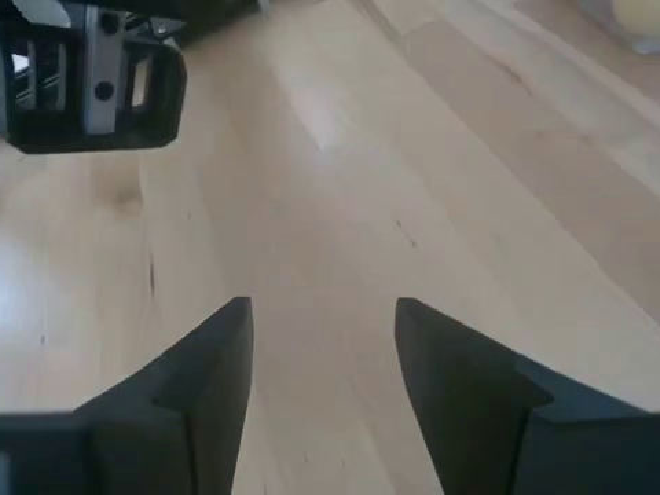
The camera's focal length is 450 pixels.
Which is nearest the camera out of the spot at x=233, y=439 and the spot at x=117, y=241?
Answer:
spot at x=233, y=439
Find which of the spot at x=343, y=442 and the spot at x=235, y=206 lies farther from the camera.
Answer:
spot at x=235, y=206
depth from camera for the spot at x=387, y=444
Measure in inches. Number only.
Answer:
8.3
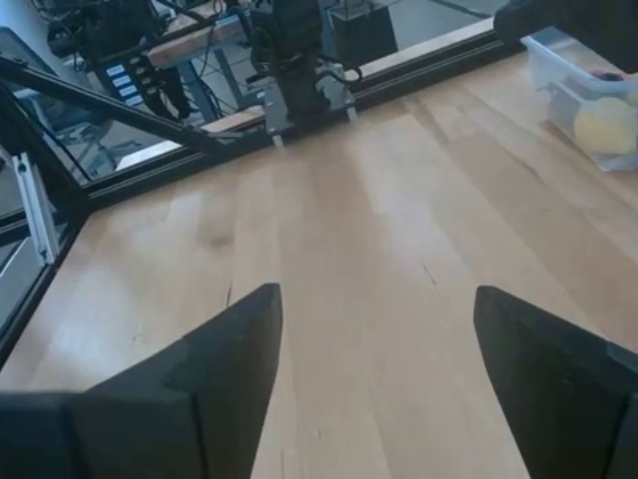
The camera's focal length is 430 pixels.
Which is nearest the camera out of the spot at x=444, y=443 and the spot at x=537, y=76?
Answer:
spot at x=444, y=443
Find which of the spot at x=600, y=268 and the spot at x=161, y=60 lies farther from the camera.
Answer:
spot at x=161, y=60
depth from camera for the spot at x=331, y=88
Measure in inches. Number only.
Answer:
23.6
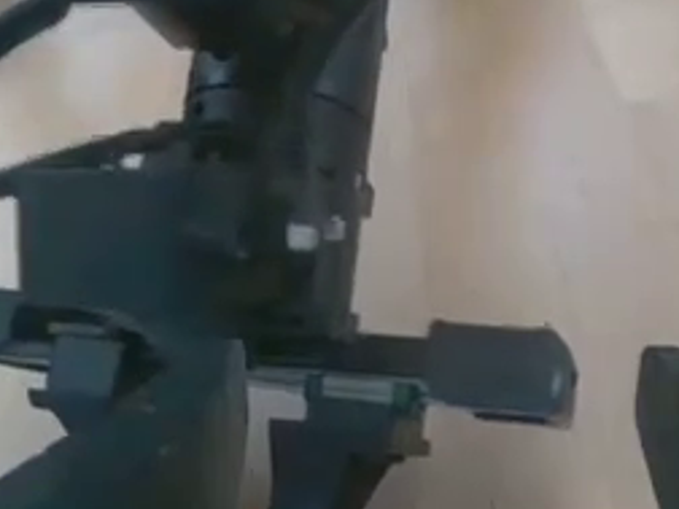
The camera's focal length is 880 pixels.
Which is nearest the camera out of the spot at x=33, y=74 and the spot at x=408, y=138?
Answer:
spot at x=408, y=138
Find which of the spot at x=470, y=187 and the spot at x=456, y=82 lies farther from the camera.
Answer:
spot at x=456, y=82
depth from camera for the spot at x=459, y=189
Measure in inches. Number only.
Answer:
14.1
